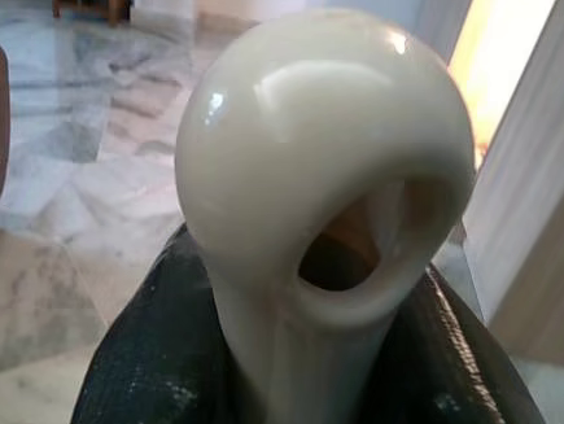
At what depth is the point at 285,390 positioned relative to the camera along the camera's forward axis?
2.53 inches

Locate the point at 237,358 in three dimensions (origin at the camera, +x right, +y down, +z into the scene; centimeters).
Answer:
(-0.5, 1.8, 6.3)

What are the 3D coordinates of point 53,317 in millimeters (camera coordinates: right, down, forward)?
(-451, 208, 1016)

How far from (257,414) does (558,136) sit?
3.581 ft

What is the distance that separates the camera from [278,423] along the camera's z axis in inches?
2.73

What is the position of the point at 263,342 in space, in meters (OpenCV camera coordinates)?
(-0.002, 0.015, 0.059)

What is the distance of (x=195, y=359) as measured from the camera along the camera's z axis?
0.061m

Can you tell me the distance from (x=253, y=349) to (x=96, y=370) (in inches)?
0.78

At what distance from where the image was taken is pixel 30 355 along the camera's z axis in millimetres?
934

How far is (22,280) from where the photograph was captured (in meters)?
1.078

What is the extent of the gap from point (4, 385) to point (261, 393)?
3.215 ft

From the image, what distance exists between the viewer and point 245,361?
6.3 cm

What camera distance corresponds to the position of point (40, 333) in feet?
3.199

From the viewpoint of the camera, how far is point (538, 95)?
1136 millimetres

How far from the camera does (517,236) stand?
1.079 meters
